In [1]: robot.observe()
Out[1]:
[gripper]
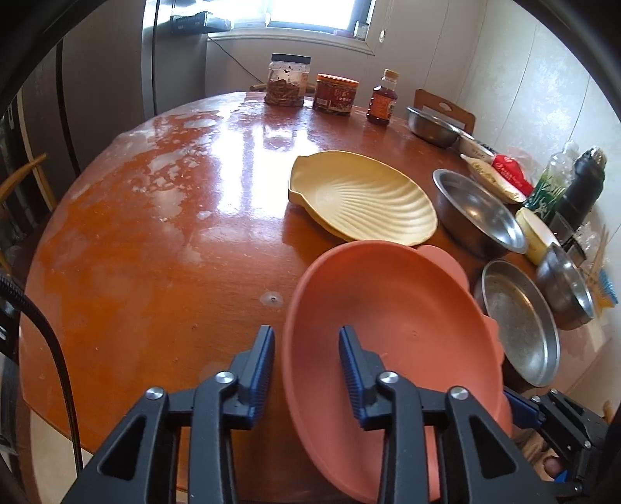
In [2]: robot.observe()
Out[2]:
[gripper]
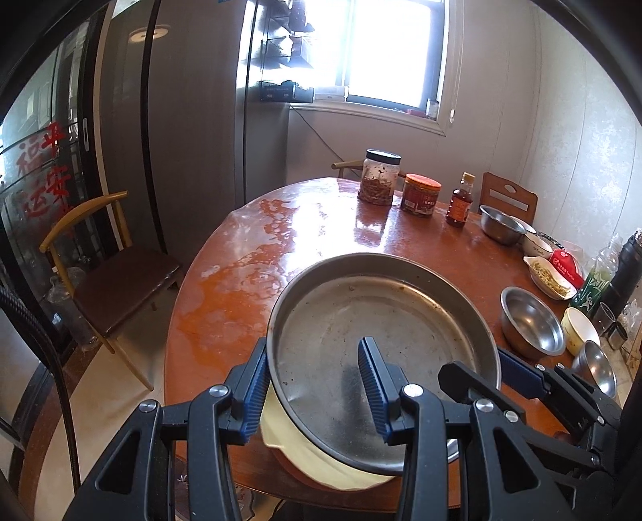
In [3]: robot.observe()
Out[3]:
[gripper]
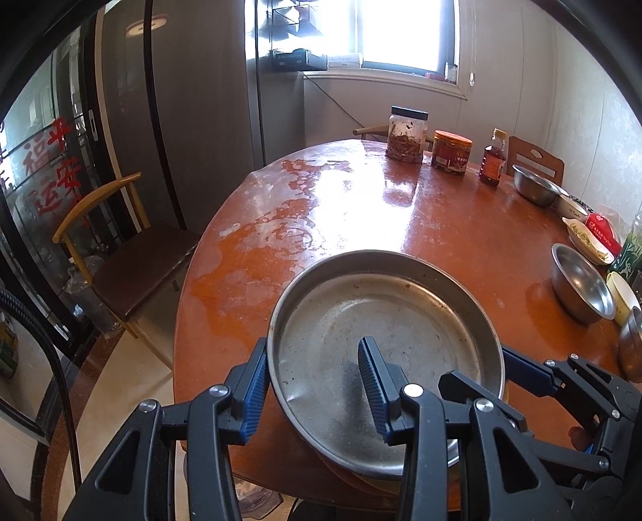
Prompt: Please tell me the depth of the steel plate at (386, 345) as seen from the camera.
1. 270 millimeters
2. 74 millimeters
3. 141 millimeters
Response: 3.

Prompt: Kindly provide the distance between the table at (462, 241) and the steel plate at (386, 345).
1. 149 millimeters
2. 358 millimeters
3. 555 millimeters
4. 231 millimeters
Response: 4.

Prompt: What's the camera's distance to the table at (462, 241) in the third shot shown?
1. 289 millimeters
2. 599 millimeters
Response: 1.

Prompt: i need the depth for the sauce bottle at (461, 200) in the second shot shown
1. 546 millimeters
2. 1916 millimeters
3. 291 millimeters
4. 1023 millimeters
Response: 1.

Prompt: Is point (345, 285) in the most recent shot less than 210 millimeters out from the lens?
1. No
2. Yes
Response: 2.

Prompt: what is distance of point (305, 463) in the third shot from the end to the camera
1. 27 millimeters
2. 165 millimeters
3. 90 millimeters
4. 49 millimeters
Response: 3.

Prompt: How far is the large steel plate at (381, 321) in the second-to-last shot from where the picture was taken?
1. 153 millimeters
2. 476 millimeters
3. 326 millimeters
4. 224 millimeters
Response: 1.

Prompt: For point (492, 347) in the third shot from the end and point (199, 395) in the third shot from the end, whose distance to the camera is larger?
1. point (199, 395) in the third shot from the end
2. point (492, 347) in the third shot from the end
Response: 2.

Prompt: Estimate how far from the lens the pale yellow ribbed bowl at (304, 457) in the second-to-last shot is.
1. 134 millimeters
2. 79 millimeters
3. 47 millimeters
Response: 1.

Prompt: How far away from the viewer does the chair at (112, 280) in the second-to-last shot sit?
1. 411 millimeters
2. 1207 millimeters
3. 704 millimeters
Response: 3.

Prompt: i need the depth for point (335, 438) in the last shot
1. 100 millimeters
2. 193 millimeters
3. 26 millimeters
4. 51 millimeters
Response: 1.

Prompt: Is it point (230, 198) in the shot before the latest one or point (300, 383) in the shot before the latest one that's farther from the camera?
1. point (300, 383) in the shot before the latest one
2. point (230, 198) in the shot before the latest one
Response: 2.

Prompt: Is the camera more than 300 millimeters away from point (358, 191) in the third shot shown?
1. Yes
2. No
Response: 1.

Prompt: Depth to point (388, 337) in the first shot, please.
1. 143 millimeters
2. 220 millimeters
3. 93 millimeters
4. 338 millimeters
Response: 1.

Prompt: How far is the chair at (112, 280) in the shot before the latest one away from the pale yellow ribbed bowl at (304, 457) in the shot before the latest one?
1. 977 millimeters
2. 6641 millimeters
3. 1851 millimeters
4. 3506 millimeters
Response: 1.

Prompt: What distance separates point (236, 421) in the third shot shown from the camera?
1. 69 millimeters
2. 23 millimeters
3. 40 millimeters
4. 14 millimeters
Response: 1.

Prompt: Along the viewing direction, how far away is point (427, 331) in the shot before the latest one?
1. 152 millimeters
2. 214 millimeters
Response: 1.

